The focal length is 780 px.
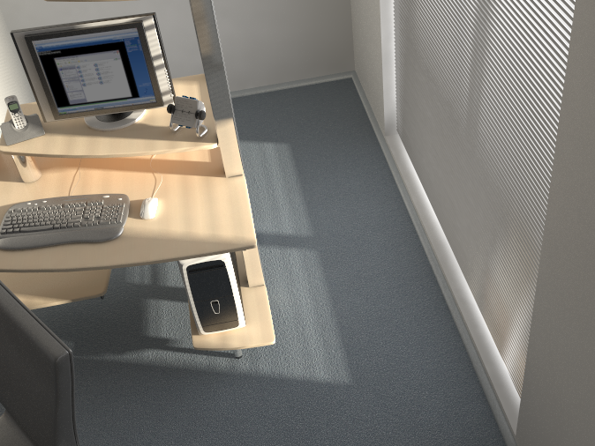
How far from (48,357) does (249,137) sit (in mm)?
2723

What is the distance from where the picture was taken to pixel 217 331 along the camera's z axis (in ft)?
10.4

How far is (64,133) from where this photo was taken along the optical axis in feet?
10.1

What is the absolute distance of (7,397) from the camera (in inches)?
88.9

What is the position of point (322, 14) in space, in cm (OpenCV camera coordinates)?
(15, -123, 467)

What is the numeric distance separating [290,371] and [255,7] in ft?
7.67

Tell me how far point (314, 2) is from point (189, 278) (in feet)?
7.50

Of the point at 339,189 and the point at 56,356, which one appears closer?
the point at 56,356

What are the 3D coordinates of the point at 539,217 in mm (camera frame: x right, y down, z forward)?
(729, -17, 2346)

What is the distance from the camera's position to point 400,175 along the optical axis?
406cm

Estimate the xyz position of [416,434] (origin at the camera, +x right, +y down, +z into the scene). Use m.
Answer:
(0.44, 0.79, 2.88)

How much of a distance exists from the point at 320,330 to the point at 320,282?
29 cm

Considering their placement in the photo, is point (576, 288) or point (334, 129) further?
point (334, 129)

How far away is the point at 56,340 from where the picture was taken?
200 centimetres

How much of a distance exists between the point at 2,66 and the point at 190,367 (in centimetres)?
236

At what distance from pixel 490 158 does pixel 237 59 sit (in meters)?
2.43

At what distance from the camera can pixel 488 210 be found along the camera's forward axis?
283 cm

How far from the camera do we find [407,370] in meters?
3.12

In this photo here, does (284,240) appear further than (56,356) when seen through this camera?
Yes

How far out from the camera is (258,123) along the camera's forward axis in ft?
15.2

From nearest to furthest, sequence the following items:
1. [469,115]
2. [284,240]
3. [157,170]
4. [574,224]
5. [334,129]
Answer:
[574,224] → [469,115] → [157,170] → [284,240] → [334,129]

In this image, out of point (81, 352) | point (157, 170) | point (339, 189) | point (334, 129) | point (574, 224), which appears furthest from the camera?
point (334, 129)

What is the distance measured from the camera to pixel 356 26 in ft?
15.1
